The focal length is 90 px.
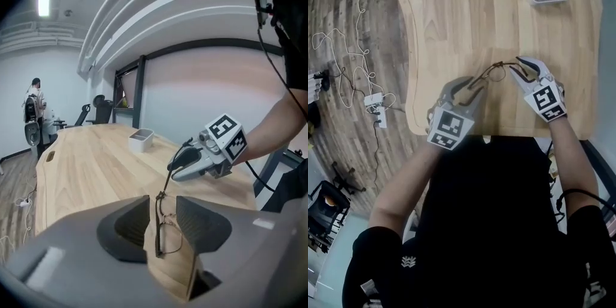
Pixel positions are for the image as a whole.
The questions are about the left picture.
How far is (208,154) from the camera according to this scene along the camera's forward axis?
0.18 metres

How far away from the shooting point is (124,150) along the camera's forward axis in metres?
0.44

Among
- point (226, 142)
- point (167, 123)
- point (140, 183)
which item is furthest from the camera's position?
point (167, 123)

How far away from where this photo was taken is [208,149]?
0.611 ft

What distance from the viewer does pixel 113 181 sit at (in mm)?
251

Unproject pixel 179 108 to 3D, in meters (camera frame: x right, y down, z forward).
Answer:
(0.286, -0.522, 0.943)

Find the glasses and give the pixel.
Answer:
(168,236)

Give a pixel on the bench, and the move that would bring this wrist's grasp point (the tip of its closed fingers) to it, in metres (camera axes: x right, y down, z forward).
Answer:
(85, 175), offset (-0.240, 0.017, 0.145)

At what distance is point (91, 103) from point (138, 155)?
274.1 centimetres

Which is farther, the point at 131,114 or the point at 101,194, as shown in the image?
the point at 131,114

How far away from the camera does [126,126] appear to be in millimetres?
1038

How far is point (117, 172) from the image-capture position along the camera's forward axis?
29.0cm

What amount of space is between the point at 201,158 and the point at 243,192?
252 millimetres

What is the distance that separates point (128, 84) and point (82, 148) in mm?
1821

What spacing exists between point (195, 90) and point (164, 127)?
0.59m

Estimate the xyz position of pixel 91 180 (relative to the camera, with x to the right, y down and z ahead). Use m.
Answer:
(-0.187, 0.080, 0.241)

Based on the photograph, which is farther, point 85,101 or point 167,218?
point 85,101

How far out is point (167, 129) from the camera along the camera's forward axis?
1.14 meters

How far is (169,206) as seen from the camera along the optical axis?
0.653 ft
